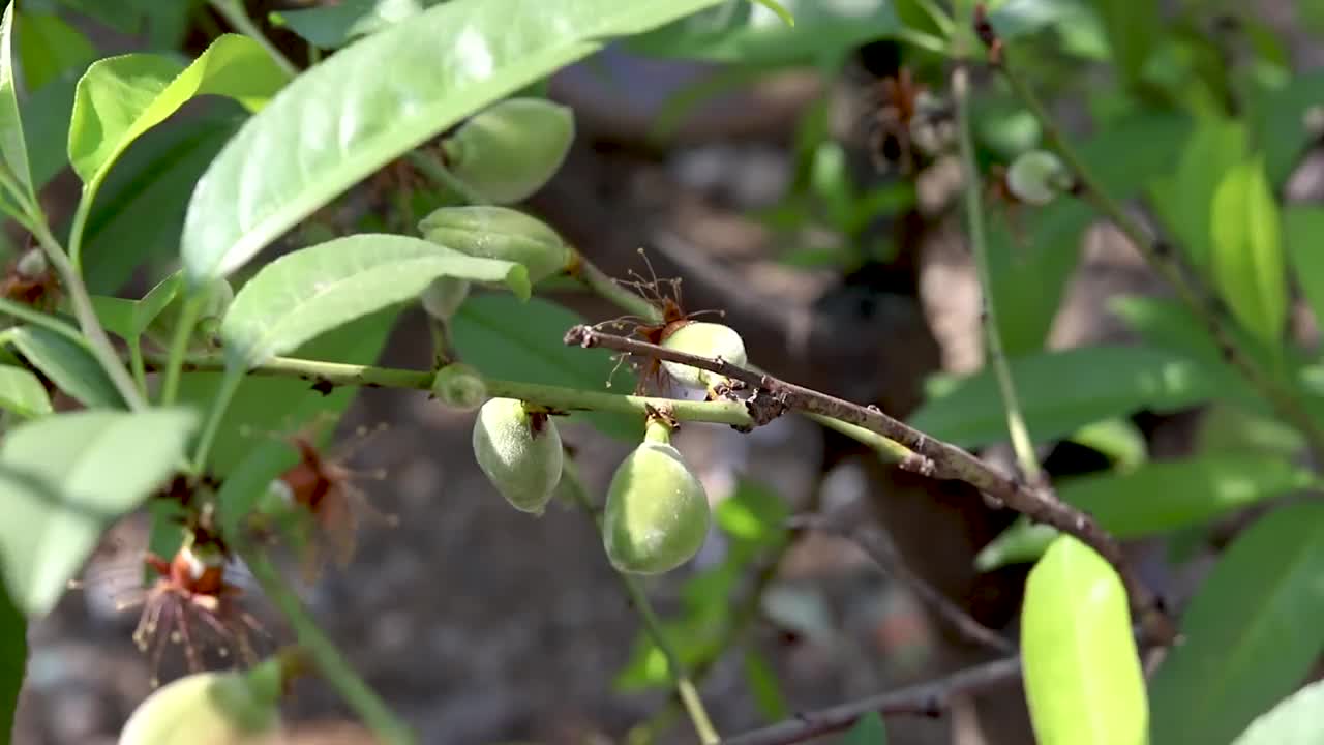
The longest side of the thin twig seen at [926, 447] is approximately 4in.
